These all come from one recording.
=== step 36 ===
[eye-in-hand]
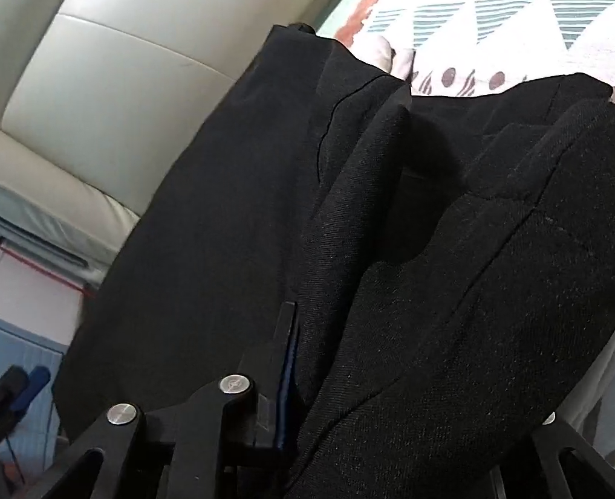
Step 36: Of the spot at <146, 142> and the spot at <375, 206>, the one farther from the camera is the spot at <146, 142>.
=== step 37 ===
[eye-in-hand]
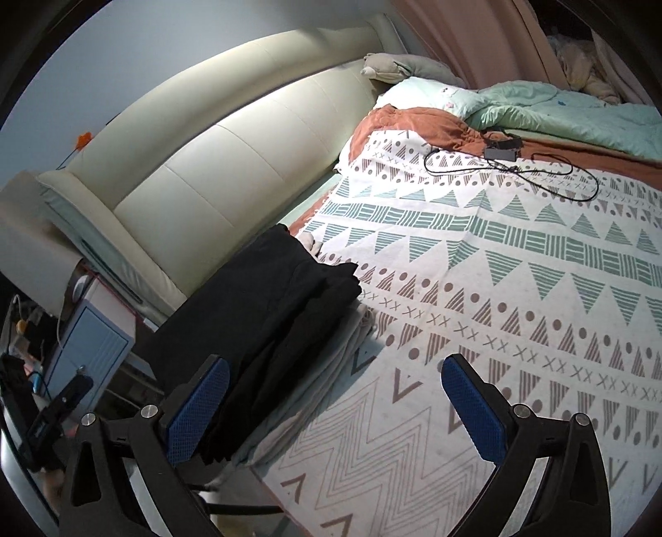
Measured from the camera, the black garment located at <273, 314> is 12.2 in away.
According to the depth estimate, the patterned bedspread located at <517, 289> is 10.9 in from the camera.
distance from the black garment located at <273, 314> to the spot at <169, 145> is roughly 27.6 in
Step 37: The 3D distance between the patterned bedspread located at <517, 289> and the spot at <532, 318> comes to 1.9 in.
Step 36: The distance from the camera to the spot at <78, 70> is 16.7 in.
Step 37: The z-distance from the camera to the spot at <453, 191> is 17.3 in.
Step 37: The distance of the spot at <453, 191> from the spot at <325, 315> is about 14.0 in.
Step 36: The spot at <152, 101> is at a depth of 18.6 in.
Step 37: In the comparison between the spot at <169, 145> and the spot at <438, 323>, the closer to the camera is the spot at <438, 323>.
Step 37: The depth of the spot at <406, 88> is 28.2 in.
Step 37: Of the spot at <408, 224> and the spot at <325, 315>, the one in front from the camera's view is the spot at <325, 315>.
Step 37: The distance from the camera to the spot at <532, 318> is 9.7 in.
